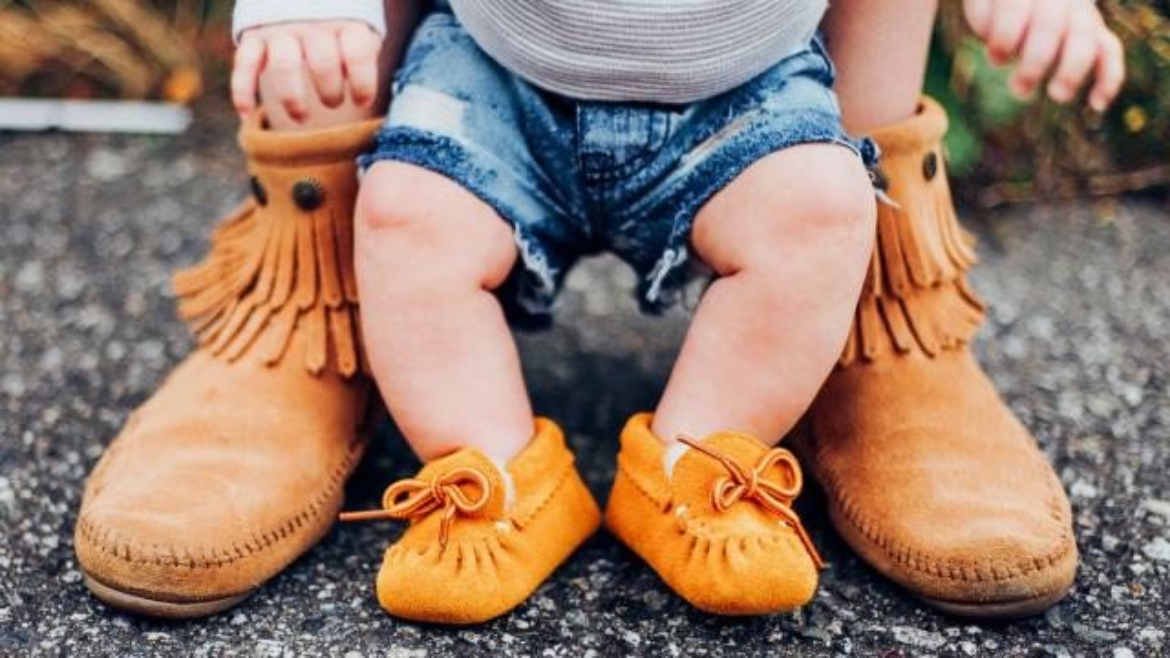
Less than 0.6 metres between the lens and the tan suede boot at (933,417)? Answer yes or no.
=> no
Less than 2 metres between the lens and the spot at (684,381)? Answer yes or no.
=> yes
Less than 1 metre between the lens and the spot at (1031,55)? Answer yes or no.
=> yes
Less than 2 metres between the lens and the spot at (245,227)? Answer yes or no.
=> yes
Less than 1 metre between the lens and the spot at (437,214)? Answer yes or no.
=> yes
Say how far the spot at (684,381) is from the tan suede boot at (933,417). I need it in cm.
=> 11.4
